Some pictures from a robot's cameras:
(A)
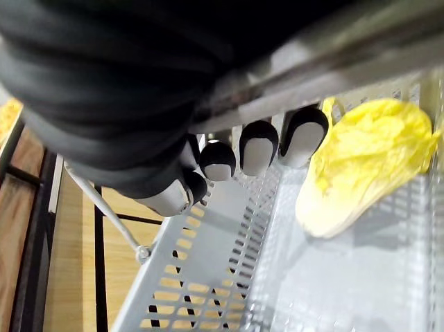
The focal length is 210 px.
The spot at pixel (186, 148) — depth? roughly 8.2 cm
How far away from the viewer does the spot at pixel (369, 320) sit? roughly 22.6 cm
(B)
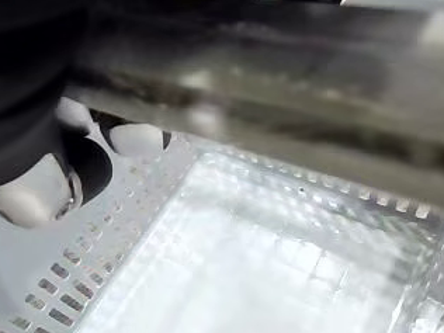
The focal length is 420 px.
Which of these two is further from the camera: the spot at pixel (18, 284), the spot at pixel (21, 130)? the spot at pixel (18, 284)
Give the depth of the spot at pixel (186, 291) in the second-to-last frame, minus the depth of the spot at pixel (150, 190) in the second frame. -12.1 cm
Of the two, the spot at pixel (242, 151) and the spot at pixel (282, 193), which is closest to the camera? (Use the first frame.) the spot at pixel (242, 151)
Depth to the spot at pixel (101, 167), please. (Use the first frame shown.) roughly 6.6 cm
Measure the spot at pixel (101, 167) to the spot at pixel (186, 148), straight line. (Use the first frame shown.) roughly 3.1 cm
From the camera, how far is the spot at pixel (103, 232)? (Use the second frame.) roughly 31.8 cm
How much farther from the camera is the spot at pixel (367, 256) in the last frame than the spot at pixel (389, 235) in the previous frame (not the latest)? 10.3 cm
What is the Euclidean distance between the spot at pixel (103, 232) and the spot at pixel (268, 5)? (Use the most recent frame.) roughly 28.0 cm
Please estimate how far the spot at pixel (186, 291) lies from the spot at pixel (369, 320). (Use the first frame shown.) roughly 20.3 cm
